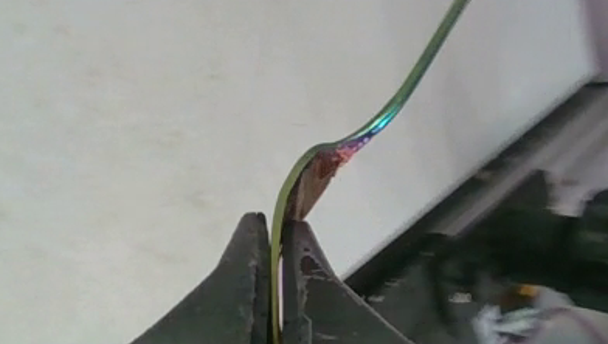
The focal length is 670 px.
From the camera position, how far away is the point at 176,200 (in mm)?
380

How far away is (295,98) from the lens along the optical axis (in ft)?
1.451

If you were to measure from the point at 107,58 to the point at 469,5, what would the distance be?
35.4cm

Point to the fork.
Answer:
(419, 65)

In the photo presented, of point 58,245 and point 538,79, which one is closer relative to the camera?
point 58,245

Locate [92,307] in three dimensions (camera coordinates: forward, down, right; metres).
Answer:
(0.346, 0.070, -0.110)

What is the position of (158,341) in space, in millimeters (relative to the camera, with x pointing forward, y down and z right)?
(80, 20, -17)

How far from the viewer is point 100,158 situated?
347mm

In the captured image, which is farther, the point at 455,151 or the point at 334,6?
the point at 455,151

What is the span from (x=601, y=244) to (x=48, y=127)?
0.402 m

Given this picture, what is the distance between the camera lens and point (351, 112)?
0.481 meters

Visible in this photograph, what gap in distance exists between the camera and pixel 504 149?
0.630 m

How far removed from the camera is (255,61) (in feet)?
1.371

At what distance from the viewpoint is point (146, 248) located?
36.7 centimetres

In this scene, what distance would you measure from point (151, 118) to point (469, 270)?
322 millimetres

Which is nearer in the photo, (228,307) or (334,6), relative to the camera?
(228,307)

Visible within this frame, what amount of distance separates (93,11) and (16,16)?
0.041 metres

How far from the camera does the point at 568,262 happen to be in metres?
0.532
